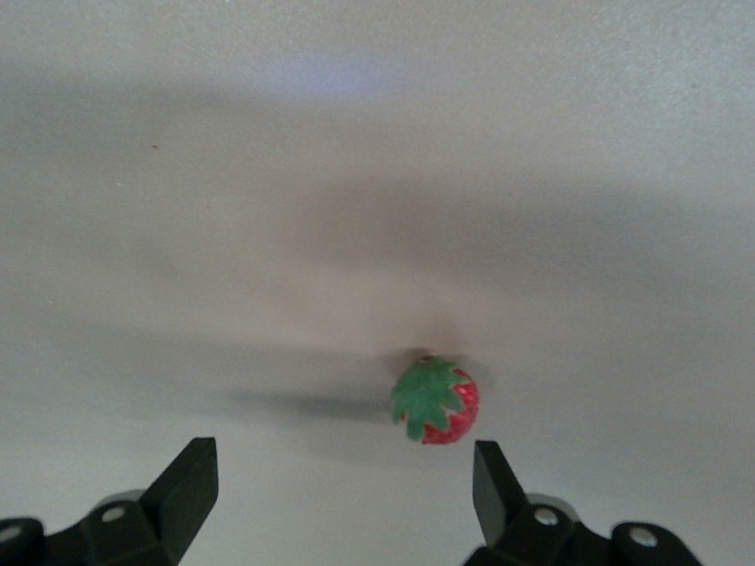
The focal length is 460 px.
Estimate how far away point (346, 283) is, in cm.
17.0
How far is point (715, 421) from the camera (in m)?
0.200
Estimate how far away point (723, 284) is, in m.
0.173
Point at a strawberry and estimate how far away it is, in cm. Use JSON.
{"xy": [437, 397], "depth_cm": 16.4}
